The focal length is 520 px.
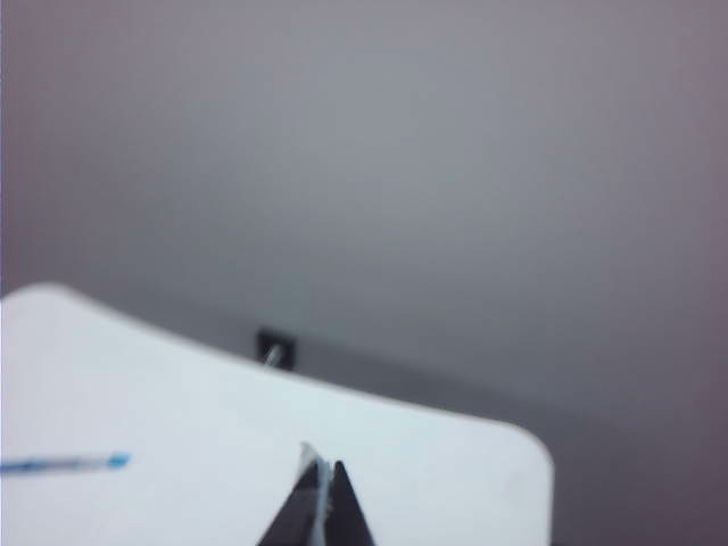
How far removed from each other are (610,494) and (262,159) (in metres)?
0.895

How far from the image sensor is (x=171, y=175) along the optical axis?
3.132 feet

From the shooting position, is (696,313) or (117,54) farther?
(117,54)

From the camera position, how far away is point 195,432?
21.58 inches

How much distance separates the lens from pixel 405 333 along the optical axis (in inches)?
37.52

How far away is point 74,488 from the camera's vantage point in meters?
0.483

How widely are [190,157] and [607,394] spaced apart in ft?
2.704

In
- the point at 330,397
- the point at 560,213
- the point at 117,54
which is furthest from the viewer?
the point at 117,54

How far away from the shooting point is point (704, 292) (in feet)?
2.388

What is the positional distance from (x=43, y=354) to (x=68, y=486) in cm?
20.3

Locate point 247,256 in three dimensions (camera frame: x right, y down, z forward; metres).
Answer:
(-0.236, -0.028, 0.990)

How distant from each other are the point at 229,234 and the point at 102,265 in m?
0.378

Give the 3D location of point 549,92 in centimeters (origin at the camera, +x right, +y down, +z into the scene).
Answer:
(23.1, -23.0, 66.9)

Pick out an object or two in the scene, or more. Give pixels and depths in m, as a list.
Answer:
- pen (63, 463): 0.503 m
- small dark fitting (274, 346): 1.095 m

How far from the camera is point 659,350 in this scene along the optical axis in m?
0.797

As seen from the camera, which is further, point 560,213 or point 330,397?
point 560,213

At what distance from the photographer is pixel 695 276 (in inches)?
28.40

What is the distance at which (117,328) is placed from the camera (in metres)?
0.672
